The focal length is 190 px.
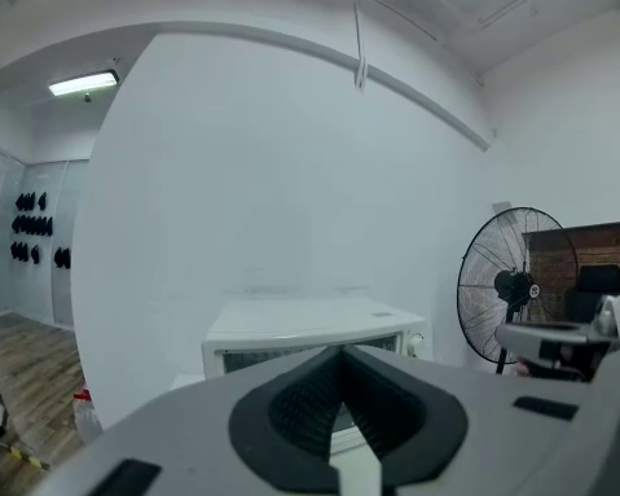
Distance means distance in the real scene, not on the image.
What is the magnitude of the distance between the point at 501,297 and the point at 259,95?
54.66 inches

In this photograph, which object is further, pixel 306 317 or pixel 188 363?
pixel 188 363

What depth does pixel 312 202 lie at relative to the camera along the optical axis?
0.681 m

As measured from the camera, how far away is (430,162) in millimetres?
872

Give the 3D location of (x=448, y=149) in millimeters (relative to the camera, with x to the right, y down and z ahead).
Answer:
(828, -607, 933)

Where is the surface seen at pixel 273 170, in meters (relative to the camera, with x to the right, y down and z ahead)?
(-0.128, -0.266, 0.645)

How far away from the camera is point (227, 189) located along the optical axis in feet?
1.972

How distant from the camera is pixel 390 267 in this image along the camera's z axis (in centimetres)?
77.1

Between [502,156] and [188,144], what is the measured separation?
2.015 metres

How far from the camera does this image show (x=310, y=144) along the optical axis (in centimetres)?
68.3

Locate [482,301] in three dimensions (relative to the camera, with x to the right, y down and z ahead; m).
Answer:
(0.772, 0.249, 0.672)

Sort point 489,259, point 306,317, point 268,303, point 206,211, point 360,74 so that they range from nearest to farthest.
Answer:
point 306,317 < point 268,303 < point 206,211 < point 489,259 < point 360,74

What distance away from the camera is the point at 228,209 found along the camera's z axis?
1.976ft

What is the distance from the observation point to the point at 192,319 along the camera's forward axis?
0.559 metres

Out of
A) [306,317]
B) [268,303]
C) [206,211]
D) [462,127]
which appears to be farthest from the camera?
[462,127]

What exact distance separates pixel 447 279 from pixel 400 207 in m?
0.488

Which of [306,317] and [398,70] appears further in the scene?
[398,70]

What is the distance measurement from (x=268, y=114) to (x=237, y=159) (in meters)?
0.217

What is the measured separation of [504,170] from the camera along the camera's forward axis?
1020mm

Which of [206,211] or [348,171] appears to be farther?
[348,171]

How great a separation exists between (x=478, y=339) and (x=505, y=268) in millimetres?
365

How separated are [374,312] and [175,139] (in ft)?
2.639

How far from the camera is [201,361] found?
21.87 inches
